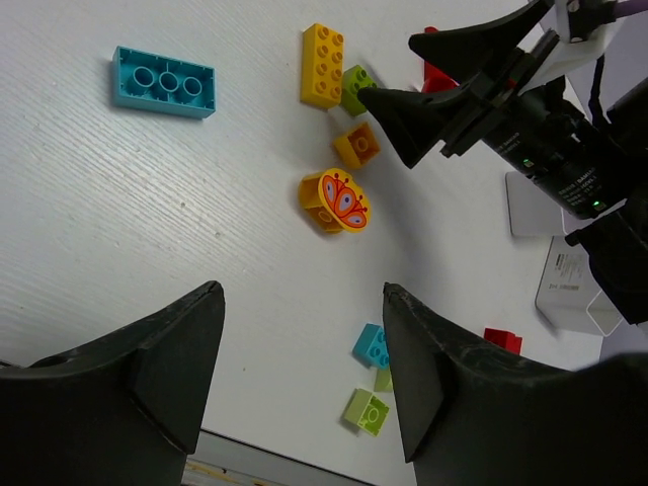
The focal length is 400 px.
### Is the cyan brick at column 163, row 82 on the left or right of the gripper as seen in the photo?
left

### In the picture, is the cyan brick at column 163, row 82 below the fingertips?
no

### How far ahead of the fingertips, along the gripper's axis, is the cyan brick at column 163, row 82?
0.177 m

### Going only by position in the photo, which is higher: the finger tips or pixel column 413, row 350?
the finger tips

